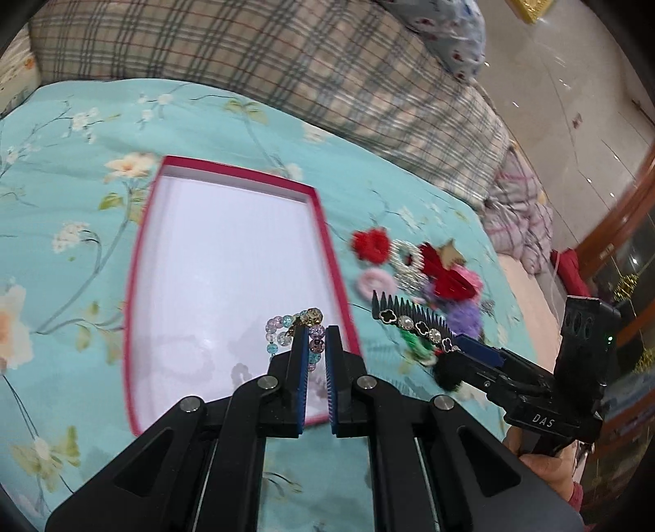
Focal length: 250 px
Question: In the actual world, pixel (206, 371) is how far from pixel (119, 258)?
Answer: 0.134 metres

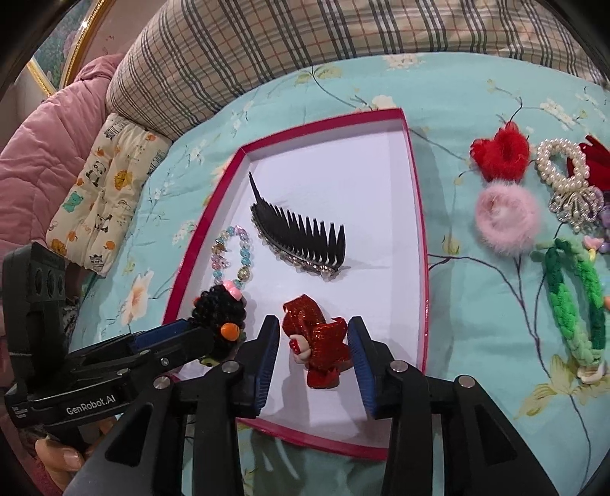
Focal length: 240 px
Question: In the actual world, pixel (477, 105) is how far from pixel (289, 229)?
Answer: 0.240 metres

